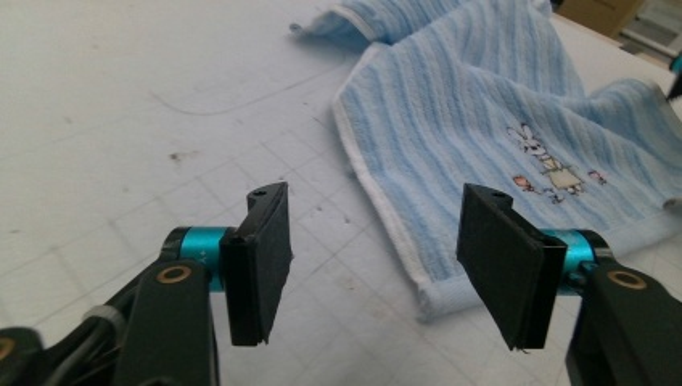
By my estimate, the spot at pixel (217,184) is 16.5cm from the camera.
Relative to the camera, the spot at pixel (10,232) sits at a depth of 13.0cm.
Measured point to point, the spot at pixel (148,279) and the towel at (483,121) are 21.9cm apart.
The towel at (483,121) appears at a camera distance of 23.0cm.
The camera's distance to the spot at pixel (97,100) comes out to 18.5cm.
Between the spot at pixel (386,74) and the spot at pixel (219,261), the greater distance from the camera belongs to the spot at pixel (386,74).
